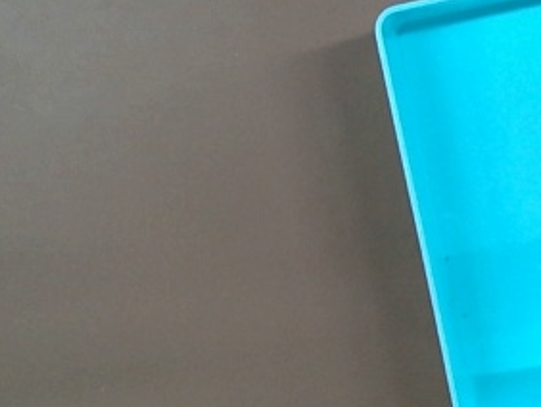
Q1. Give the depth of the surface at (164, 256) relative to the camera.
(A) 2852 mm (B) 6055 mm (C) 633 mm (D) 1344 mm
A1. C

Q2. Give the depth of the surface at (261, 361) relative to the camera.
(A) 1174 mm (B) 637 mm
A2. B

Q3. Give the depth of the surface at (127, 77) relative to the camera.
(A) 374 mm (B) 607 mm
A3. B

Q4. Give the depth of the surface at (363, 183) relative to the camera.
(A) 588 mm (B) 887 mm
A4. A

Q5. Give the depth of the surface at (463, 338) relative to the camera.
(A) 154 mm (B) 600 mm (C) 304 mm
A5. B

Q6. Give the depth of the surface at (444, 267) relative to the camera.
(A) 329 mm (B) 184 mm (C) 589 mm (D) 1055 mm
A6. C

